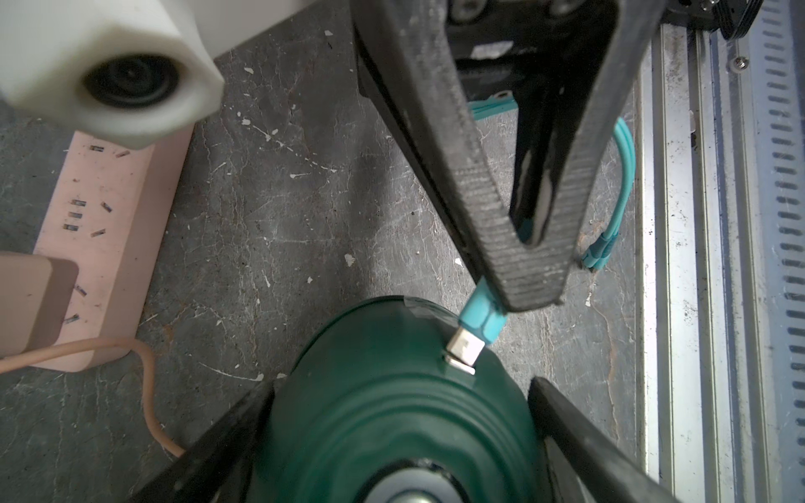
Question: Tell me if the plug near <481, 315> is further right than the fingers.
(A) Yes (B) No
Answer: A

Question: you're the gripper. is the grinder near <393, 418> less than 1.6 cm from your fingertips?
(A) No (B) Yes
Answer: A

